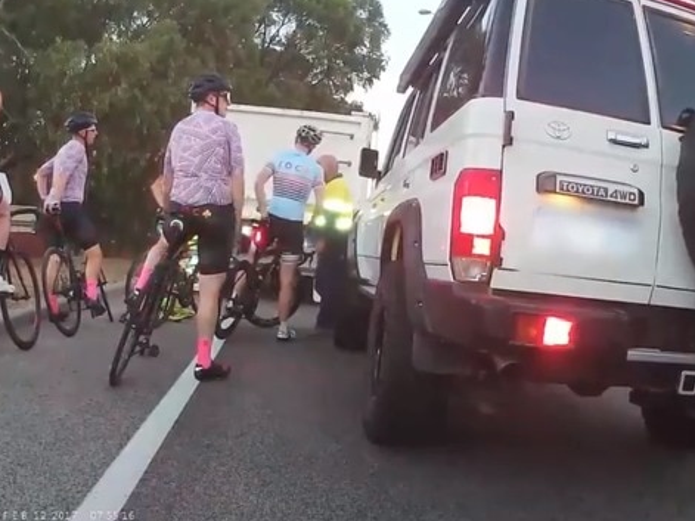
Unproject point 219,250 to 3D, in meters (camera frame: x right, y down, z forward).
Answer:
(-0.77, -0.06, 6.30)

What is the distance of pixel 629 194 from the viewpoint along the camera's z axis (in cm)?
406

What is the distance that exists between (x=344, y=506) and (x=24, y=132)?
16.7 m

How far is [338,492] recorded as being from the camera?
4270 mm

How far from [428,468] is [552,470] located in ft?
2.08

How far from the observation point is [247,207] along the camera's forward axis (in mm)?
14273

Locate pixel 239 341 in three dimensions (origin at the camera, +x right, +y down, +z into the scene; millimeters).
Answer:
(-901, 679, 8789)

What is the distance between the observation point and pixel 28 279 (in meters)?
7.47

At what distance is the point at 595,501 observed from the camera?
447 centimetres

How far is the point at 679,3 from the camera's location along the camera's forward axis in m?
4.59

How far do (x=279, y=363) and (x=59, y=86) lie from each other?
41.1 ft

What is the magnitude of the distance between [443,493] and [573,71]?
1.80 m

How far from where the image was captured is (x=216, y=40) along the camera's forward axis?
77.9 feet

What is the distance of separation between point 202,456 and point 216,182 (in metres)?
2.10

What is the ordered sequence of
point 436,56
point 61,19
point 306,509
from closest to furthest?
point 306,509, point 436,56, point 61,19

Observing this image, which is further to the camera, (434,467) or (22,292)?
(22,292)

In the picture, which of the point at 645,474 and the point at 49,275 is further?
the point at 49,275

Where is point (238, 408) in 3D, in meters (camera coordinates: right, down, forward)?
(-0.60, 0.82, 5.82)

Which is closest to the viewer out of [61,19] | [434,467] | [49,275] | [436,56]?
[434,467]

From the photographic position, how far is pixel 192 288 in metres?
8.16

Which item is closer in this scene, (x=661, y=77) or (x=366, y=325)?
(x=661, y=77)

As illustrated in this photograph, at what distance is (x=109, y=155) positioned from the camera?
19.9 metres

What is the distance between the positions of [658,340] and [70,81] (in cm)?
1603
